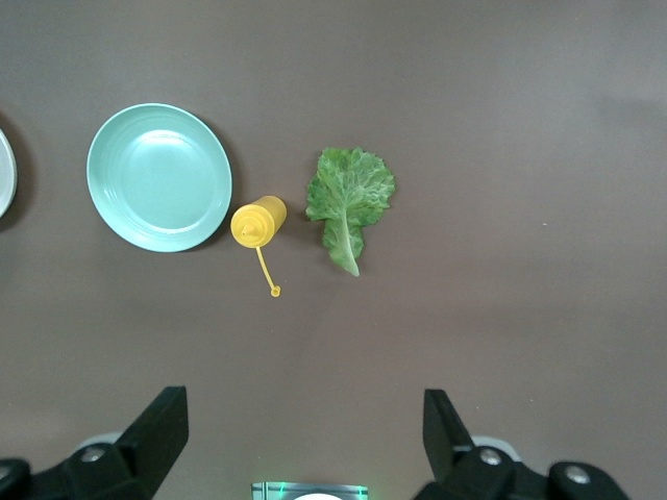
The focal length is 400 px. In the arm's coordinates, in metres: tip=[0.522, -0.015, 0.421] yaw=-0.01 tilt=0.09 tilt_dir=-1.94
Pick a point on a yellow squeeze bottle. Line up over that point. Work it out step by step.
Yellow squeeze bottle: pixel (257, 221)
Spot straight below the gripper: (334, 236)
Error right in the image ≈ -0.077 m
Error up in the image ≈ 0.038 m
Image right, in the arm's axes = (cos(yaw), sin(yaw)) = (cos(-0.01), sin(-0.01)) = (1.000, -0.010)
Image up, in the arm's axes = (-sin(yaw), cos(yaw)) = (0.010, 1.000)
Move = error right × image right + error up × image up = -0.077 × (1.000, -0.010) + 0.038 × (0.010, 1.000) = (-0.077, 0.039) m
Target = tip + move = (0.522, -0.015) + (-0.077, 0.039) = (0.445, 0.024) m
Distance to move = √((-0.077)² + 0.039²) = 0.086 m
Lined up to begin with (within 0.02 m)? 0.086 ≥ 0.02, so no
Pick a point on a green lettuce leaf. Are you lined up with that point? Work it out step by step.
Green lettuce leaf: pixel (350, 188)
Spot straight below the gripper: (334, 236)
Error right in the image ≈ 0.021 m
Error up in the image ≈ 0.066 m
Image right, in the arm's axes = (cos(yaw), sin(yaw)) = (cos(-0.01), sin(-0.01)) = (1.000, -0.010)
Image up, in the arm's axes = (-sin(yaw), cos(yaw)) = (0.010, 1.000)
Move = error right × image right + error up × image up = 0.021 × (1.000, -0.010) + 0.066 × (0.010, 1.000) = (0.022, 0.066) m
Target = tip + move = (0.522, -0.015) + (0.022, 0.066) = (0.544, 0.051) m
Distance to move = √(0.022² + 0.066²) = 0.070 m
Lined up (within 0.02 m)? 0.070 ≥ 0.02, so no
